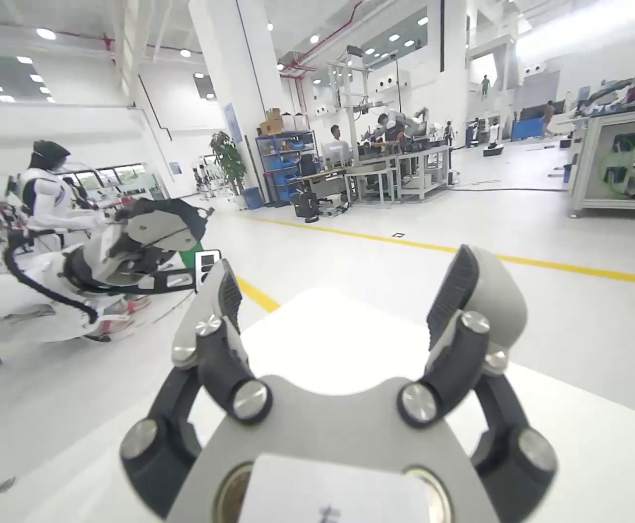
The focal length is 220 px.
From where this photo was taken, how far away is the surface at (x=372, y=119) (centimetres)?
440.1 cm
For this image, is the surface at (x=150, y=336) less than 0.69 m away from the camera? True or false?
false
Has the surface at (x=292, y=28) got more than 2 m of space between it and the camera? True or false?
true
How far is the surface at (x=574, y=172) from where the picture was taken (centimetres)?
249.4 cm
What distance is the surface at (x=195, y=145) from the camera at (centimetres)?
599.8 cm
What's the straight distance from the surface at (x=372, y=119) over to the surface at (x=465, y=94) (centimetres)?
263.5 cm
